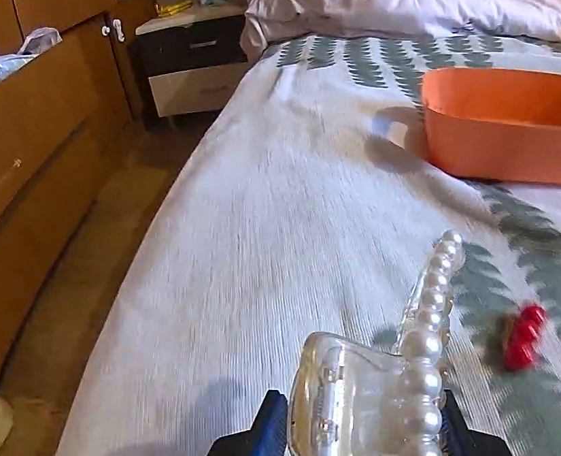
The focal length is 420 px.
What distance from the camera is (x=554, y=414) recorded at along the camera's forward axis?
0.17 metres

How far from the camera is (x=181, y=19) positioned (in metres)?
1.26

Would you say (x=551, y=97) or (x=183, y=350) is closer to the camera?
(x=183, y=350)

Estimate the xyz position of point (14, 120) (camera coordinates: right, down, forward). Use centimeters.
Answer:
(-54.3, -23.6, 71.1)

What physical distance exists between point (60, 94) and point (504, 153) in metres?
0.91

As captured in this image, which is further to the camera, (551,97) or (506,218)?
(551,97)

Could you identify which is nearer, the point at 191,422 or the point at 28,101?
the point at 191,422

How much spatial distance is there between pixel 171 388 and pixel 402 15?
70.6 cm

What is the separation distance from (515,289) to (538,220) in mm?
65

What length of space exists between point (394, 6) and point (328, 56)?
167 mm

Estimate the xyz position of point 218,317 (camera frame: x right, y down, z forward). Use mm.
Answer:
(-41, 56, 265)

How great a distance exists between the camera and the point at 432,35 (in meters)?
0.68

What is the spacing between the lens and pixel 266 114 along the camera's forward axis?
50.8cm

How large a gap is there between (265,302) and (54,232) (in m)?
0.85

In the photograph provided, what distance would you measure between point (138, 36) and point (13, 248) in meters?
0.89

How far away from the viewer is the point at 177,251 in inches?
13.38

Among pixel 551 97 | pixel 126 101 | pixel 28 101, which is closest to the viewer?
pixel 551 97

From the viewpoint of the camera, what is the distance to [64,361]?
815 mm

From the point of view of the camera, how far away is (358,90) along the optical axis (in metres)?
0.51

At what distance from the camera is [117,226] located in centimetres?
115.0

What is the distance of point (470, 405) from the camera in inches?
7.67

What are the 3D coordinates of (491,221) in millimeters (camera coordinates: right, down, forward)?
(162, -9, 298)

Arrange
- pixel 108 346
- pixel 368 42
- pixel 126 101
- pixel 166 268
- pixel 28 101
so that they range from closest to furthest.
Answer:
pixel 108 346
pixel 166 268
pixel 368 42
pixel 28 101
pixel 126 101
